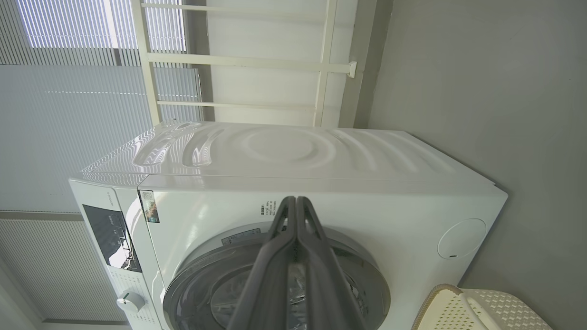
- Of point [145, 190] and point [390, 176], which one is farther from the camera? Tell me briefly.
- In this photo, of point [390, 176] and point [145, 190], the more distant one is point [390, 176].
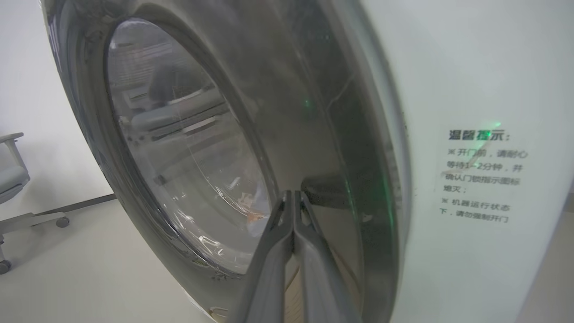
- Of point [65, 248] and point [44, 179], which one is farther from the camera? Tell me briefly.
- In this photo, of point [44, 179] and point [65, 248], the more distant one is point [44, 179].
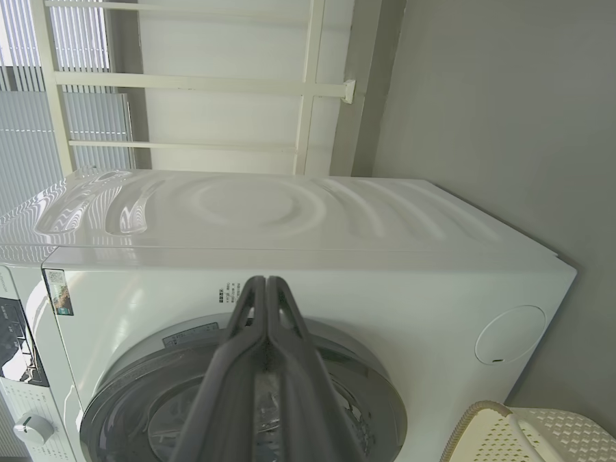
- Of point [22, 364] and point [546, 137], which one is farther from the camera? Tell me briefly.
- In this photo, of point [546, 137] and point [22, 364], the more distant one is point [546, 137].
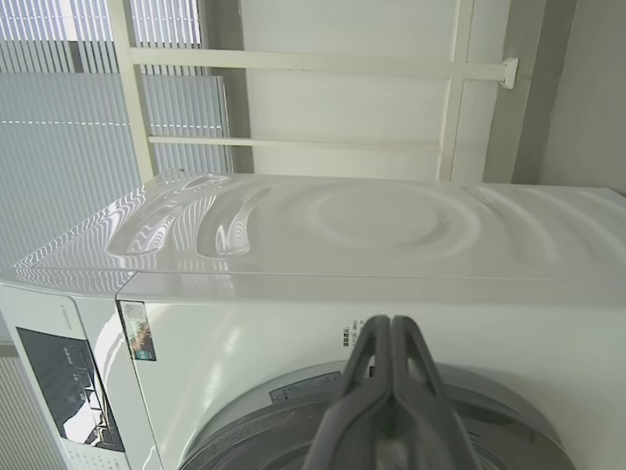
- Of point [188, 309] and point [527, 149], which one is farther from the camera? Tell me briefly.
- In this photo, of point [527, 149] and point [188, 309], the more distant one is point [527, 149].
